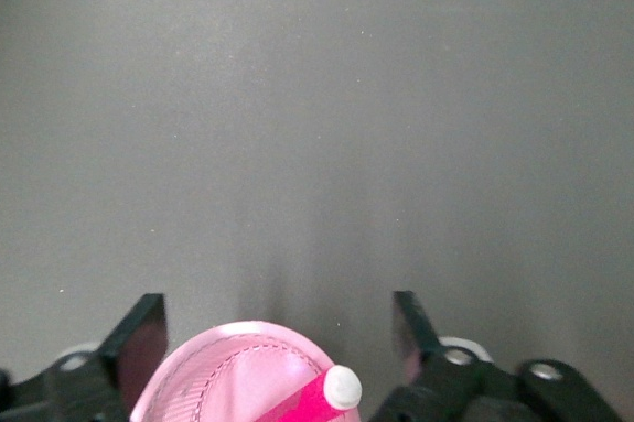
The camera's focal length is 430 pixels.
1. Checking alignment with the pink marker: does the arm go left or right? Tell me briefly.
My answer: right.
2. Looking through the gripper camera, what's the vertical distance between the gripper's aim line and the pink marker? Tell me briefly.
Should be 0.019 meters down.
